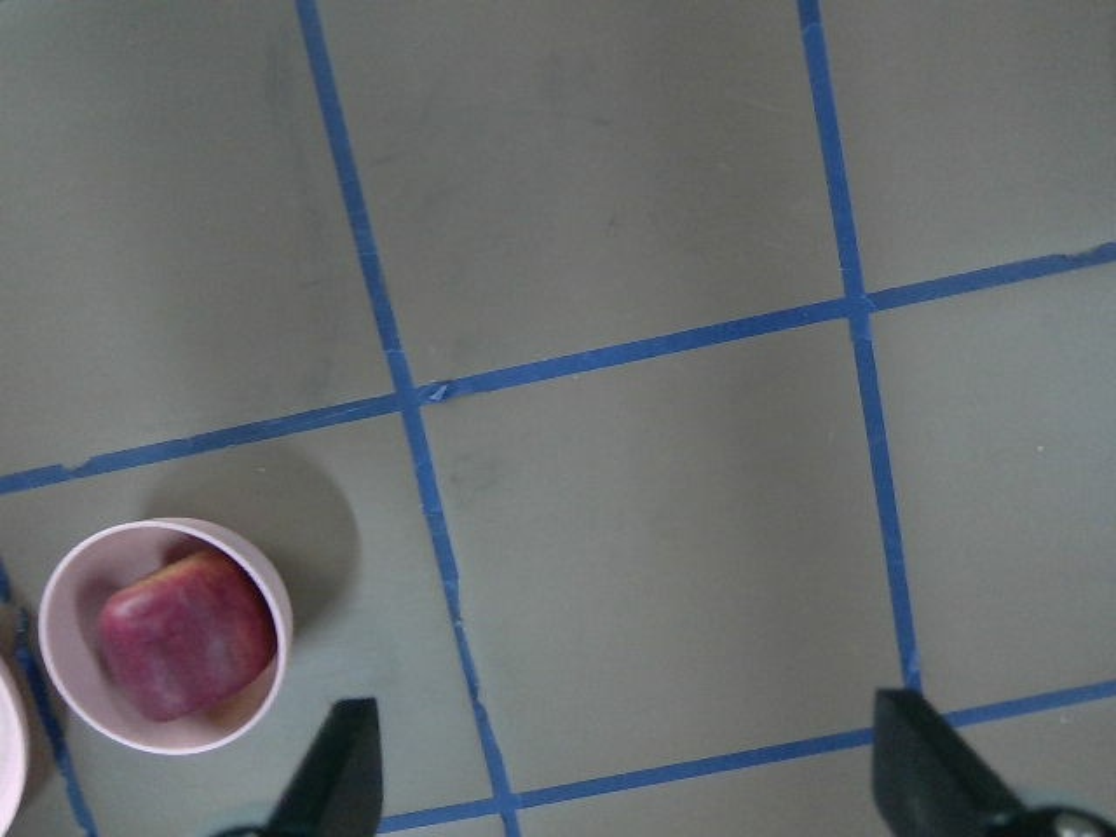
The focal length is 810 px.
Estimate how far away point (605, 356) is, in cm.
41.3
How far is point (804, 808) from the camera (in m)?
0.459
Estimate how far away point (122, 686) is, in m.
0.388
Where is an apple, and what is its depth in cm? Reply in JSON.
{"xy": [185, 637], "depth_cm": 37.6}
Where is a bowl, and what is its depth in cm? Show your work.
Location: (70, 611)
Opposite edges: (39, 636), (292, 636)
Span in pixels = 292 − 39 = 253 px
Physical span ≈ 12.7 cm
Distance = focal length × physical span ÷ span in pixels = 810 × 12.7 ÷ 253 = 40.7 cm
